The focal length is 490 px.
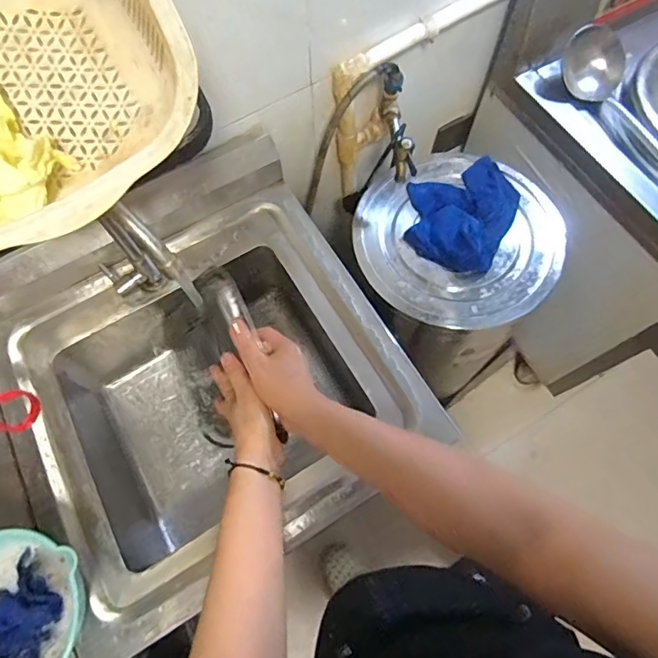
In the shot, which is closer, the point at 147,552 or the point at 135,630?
the point at 135,630

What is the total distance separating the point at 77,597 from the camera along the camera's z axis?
501 mm

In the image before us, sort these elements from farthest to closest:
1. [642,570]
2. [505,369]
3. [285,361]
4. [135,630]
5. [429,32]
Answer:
1. [505,369]
2. [429,32]
3. [135,630]
4. [285,361]
5. [642,570]

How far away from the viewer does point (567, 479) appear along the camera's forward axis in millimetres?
1384

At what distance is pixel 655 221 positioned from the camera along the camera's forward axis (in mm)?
721

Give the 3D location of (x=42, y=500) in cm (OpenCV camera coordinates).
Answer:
(-34.7, 20.4, 60.4)

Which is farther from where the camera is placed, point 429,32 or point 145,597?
point 429,32

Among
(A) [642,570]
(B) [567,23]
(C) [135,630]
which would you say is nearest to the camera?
(A) [642,570]

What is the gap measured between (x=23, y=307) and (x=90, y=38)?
414mm

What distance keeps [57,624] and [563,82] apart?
3.288 feet

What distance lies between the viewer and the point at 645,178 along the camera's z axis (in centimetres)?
74.2

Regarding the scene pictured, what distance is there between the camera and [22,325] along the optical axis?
0.669 metres

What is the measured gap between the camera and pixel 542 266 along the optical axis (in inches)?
29.93

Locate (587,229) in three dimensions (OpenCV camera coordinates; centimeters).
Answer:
(44.4, -17.6, 85.7)

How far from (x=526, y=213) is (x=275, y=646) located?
2.273 feet

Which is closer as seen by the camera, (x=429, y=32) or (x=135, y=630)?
(x=135, y=630)

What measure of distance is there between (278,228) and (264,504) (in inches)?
16.52

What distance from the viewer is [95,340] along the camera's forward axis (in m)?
0.699

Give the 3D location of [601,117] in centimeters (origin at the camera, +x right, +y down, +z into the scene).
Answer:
(44.4, -34.9, 79.4)

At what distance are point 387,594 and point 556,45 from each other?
847 mm

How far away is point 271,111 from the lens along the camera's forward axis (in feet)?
2.216

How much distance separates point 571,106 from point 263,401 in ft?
2.320

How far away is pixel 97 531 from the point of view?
0.591 metres
